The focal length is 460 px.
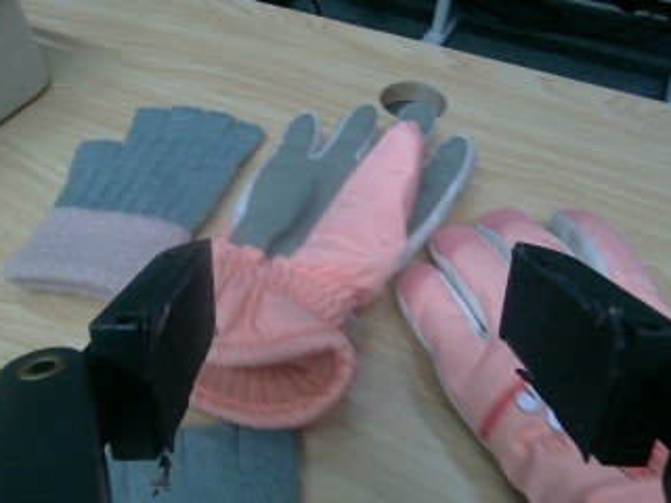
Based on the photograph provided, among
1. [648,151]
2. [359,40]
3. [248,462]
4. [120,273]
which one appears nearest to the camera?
[248,462]

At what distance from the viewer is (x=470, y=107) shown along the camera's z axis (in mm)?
341

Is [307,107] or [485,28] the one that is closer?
[307,107]

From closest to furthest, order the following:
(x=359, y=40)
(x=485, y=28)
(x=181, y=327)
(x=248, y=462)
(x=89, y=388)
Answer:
(x=89, y=388)
(x=181, y=327)
(x=248, y=462)
(x=359, y=40)
(x=485, y=28)

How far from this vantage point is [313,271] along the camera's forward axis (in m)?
0.200

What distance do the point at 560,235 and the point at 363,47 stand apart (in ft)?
0.800

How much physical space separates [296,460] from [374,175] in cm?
13.2

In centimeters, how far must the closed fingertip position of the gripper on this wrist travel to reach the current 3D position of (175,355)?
4.9

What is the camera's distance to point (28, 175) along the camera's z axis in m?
0.279

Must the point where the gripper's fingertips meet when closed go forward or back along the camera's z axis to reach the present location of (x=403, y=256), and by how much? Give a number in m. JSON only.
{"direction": "forward", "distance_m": 0.094}

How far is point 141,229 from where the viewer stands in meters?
0.237

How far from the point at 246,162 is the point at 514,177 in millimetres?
174

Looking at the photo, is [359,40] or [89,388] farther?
[359,40]

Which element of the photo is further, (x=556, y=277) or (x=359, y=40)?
(x=359, y=40)

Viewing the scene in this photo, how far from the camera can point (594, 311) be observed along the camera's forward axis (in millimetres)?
74

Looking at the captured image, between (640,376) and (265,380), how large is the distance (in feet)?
0.454

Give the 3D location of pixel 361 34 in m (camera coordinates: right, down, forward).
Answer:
(0.023, -0.190, 0.399)

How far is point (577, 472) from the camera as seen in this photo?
15.7 centimetres

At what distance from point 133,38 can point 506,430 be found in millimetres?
401

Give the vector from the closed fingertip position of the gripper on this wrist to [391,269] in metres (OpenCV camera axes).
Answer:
(0.021, 0.001, 0.090)

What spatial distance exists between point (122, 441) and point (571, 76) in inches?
66.86

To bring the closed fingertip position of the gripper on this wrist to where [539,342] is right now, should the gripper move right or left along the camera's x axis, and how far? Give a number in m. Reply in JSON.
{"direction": "right", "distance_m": 0.035}

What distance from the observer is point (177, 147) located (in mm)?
286

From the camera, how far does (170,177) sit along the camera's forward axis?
0.885 ft

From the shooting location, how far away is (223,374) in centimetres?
18.8

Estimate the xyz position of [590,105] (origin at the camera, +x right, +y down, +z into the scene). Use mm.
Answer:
(191, -110, 350)

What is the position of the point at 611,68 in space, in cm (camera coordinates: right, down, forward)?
(88.6, -59.1, 150.0)
